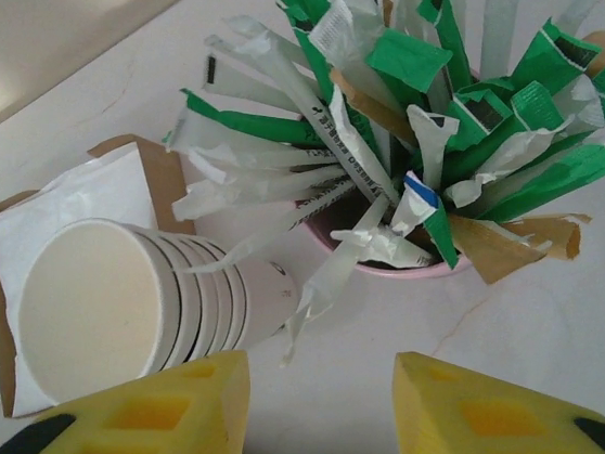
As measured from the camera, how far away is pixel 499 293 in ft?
0.997

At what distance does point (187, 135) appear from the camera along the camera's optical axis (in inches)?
5.38

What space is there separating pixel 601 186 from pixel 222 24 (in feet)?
1.192

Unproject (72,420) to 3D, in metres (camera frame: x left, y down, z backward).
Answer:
(0.034, 0.029, -0.064)

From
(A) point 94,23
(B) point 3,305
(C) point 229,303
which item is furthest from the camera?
(A) point 94,23

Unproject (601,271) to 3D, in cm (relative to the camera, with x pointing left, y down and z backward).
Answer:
(-20.3, 3.0, -28.1)

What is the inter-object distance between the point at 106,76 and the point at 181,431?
1.638 ft

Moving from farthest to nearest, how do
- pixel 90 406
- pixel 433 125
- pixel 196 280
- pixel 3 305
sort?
1. pixel 3 305
2. pixel 196 280
3. pixel 433 125
4. pixel 90 406

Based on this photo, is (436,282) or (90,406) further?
(436,282)

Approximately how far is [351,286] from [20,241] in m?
0.334

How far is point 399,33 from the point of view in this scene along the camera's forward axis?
12.0cm

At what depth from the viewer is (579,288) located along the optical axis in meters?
0.285

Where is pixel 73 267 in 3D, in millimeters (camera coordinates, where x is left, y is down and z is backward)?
(109, 19, -205)

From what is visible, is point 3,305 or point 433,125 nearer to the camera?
point 433,125

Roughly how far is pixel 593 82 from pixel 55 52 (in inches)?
21.28

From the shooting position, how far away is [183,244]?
232 millimetres

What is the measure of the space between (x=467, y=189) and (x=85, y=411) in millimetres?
105

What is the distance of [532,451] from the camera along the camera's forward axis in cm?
5.8

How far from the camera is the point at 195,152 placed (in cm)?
13.7

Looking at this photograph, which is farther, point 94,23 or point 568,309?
point 94,23

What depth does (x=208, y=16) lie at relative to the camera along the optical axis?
1.411 ft

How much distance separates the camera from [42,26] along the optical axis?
0.447 meters

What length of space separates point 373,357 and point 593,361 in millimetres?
150
